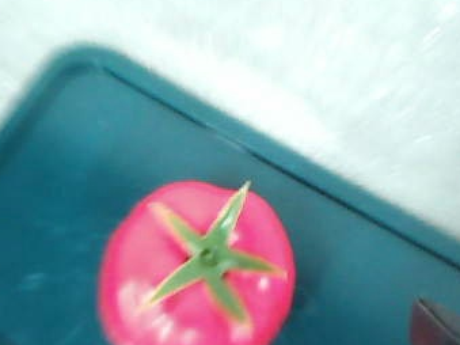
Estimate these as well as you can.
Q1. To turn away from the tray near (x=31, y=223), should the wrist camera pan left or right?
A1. right

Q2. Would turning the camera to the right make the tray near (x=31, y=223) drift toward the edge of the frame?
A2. yes

